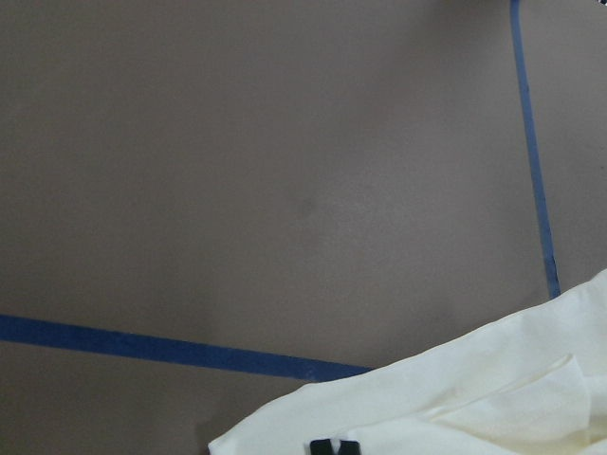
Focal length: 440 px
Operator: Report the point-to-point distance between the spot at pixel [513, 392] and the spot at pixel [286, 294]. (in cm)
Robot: 13.3cm
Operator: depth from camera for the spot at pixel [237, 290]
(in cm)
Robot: 21.6cm
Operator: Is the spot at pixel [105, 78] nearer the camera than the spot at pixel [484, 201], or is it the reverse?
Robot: the spot at pixel [105, 78]
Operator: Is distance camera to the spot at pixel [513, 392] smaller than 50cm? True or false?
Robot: true
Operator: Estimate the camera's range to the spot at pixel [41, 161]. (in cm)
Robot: 20.6cm
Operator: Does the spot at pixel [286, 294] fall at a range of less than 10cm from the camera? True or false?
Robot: false
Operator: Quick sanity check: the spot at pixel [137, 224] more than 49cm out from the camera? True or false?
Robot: false
